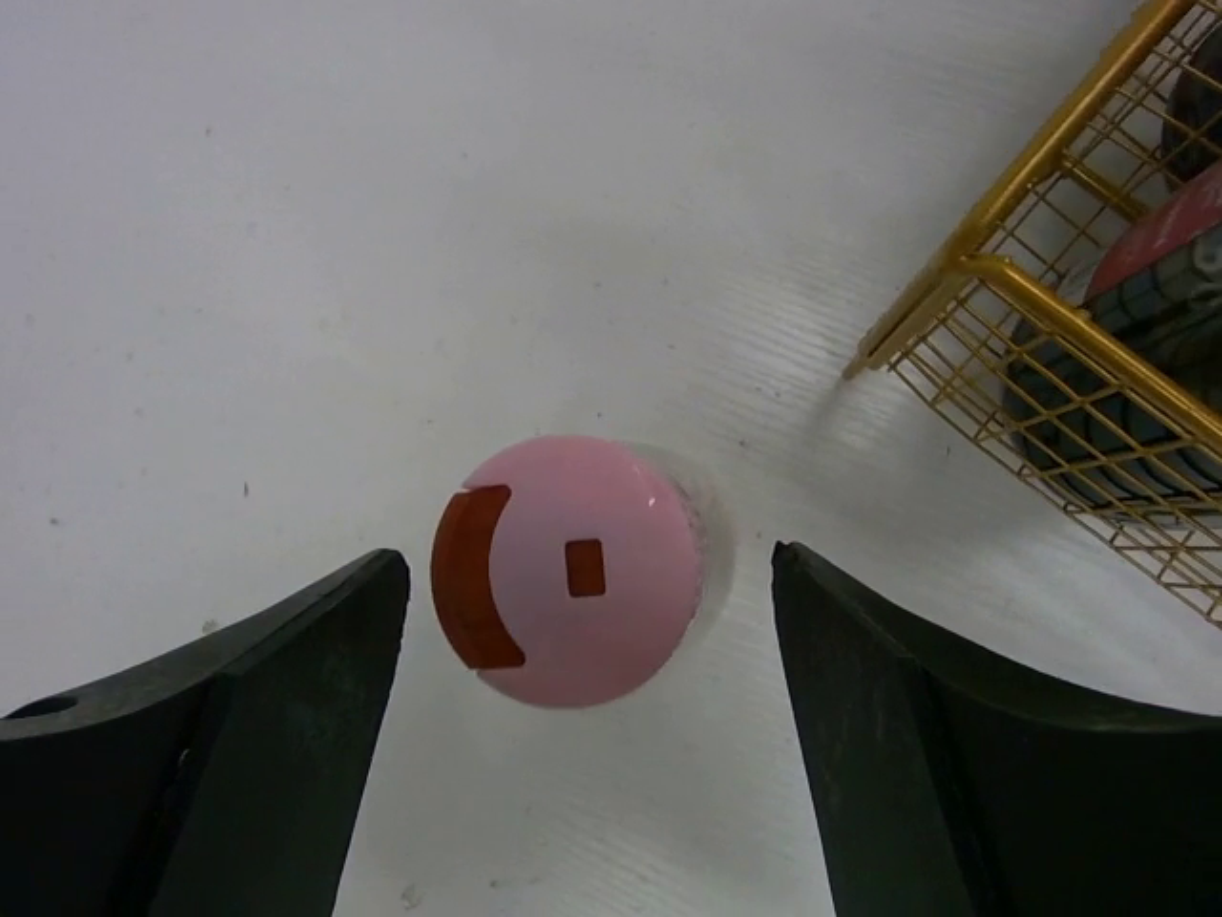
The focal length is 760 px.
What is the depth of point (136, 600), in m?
0.252
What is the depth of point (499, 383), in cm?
24.3
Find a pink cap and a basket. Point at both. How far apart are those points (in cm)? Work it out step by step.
Pink cap: at (573, 570), depth ≈ 12.5 cm
Basket: at (1012, 287), depth ≈ 11.1 cm
Offset in the image plane ≈ 7.9 cm
Depth offset = 12.5 − 11.1 = 1.4 cm
Total distance = √(offset in the image plane² + depth offset²) = √(7.9² + 1.4²) = 8.0 cm
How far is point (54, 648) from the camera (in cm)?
25.4
